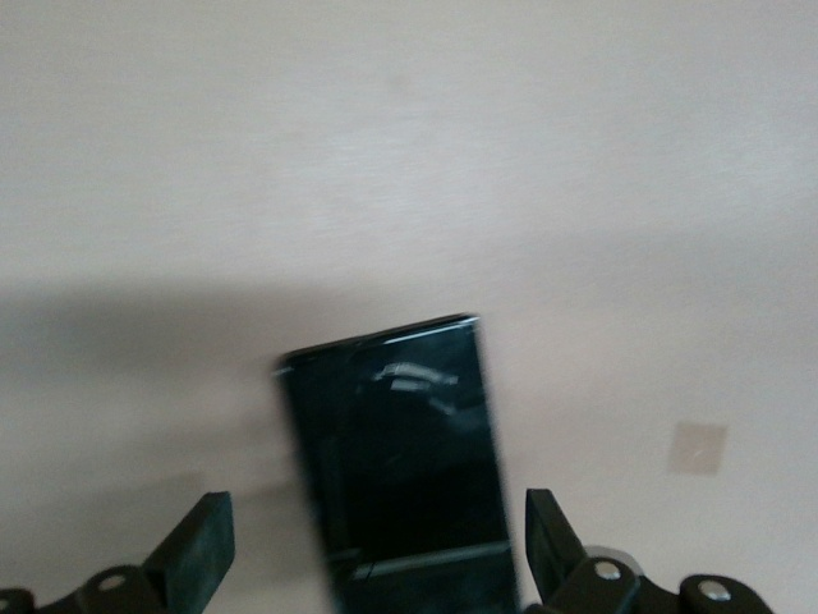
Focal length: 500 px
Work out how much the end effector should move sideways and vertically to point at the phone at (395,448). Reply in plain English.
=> The alignment correction needed for the phone at (395,448) in the gripper's own frame is 0.4 centimetres right and 1.3 centimetres up.
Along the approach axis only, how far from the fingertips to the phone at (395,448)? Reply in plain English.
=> Along where the gripper points, the separation between its tips and the phone at (395,448) is 1.3 centimetres.
